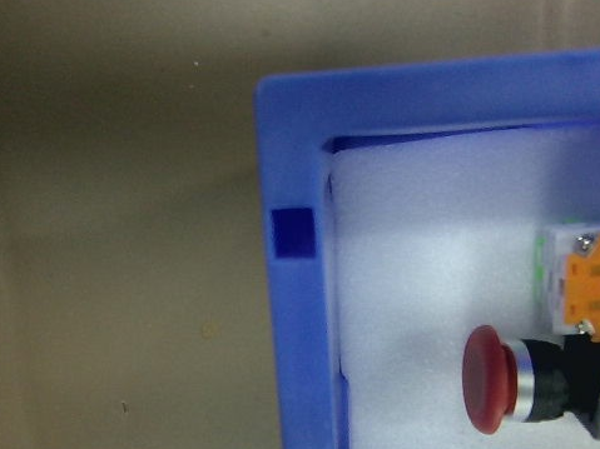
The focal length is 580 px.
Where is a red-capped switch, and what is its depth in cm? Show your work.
Pixel: (491, 380)
Endpoints: (487, 325), (487, 433)
Size in pixels = 433 − 325 = 108 px
True size ≈ 3.8 cm
Depth = focal length × true size / size in pixels = 580 × 3.8 / 108 = 20.4 cm
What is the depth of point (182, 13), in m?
0.238
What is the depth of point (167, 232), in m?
0.260
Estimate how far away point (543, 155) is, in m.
0.215
